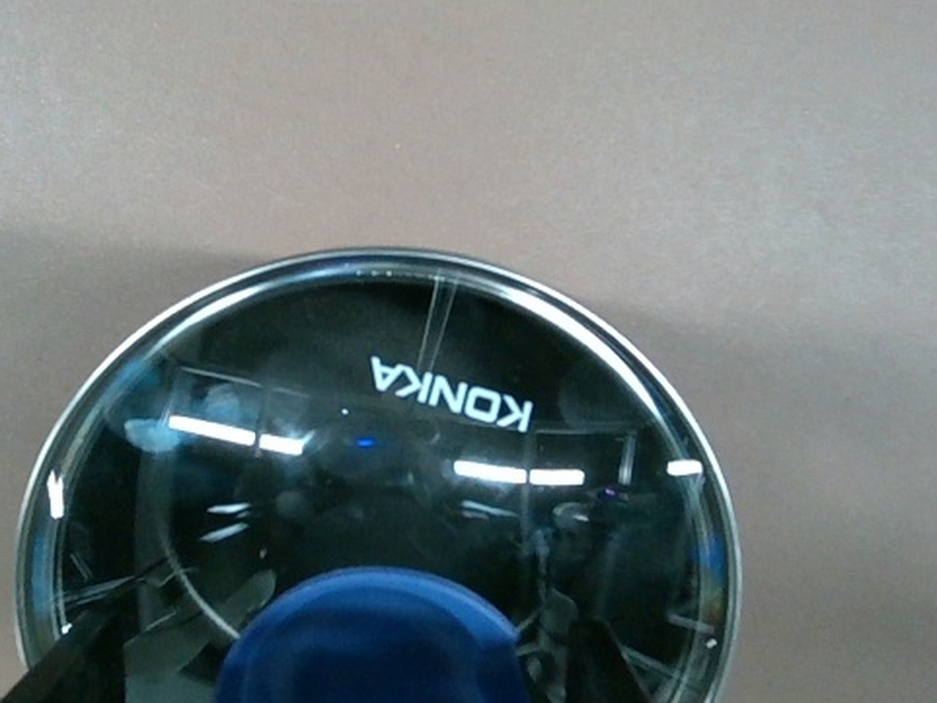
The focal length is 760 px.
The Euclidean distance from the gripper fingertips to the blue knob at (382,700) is 0.031 m.
